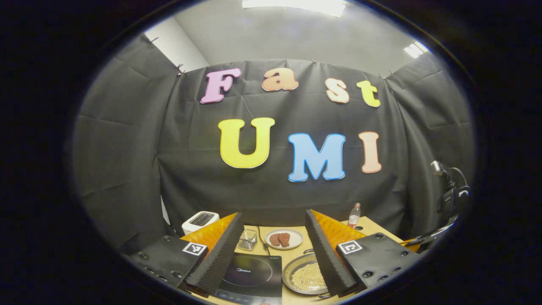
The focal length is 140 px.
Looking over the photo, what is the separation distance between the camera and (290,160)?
83.4 cm

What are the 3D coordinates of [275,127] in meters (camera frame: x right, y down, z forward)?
(0.026, -0.198, 0.850)

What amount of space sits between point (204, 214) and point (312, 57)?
299.5 centimetres

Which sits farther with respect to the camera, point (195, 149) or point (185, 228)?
point (195, 149)

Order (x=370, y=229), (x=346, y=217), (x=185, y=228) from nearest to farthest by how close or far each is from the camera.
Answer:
(x=185, y=228)
(x=370, y=229)
(x=346, y=217)

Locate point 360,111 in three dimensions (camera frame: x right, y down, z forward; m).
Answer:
(0.694, -0.381, 0.828)

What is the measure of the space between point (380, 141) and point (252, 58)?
273.6cm

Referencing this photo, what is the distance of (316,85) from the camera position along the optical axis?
2.785ft

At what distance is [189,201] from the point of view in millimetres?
816

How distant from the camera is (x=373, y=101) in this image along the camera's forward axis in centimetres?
82.9

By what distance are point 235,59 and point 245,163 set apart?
270.7cm

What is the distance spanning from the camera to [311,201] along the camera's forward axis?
82.0 cm

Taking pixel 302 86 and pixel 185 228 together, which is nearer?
pixel 185 228

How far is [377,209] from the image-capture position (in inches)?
30.12

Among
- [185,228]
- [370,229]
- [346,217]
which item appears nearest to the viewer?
[185,228]

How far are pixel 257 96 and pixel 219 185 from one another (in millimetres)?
736

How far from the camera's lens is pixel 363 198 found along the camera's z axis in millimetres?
784

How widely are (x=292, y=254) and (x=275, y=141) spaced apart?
76.3cm

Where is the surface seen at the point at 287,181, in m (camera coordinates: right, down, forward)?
(0.105, 0.187, 0.831)

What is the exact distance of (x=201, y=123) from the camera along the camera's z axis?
840 mm

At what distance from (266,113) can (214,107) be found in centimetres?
38.1

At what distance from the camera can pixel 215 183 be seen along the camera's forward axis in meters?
0.827
